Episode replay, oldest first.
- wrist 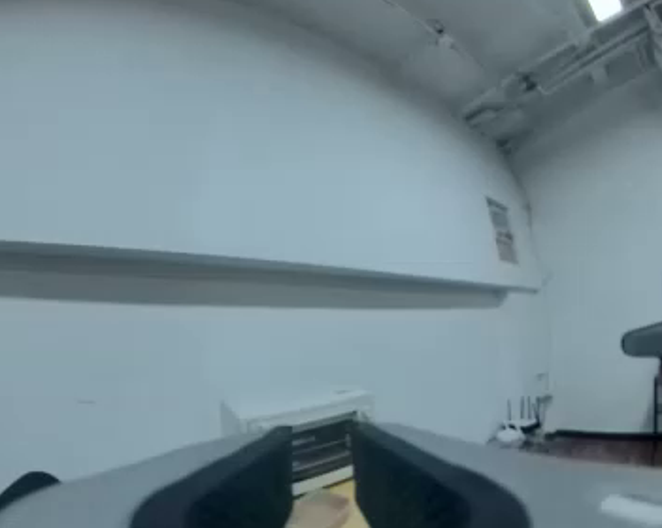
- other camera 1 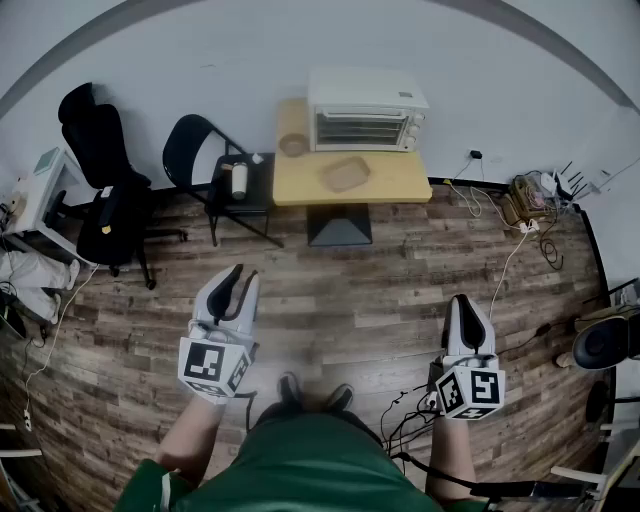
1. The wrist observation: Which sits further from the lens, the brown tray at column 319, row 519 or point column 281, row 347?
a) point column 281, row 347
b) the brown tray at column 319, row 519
a)
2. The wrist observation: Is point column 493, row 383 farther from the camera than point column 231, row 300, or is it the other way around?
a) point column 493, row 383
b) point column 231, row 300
a)
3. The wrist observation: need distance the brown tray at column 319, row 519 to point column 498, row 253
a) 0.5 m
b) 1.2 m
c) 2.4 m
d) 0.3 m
c)
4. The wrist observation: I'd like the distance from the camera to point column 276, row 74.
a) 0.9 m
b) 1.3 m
b)
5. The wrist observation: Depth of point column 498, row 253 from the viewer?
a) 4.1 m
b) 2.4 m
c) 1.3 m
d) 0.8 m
b)
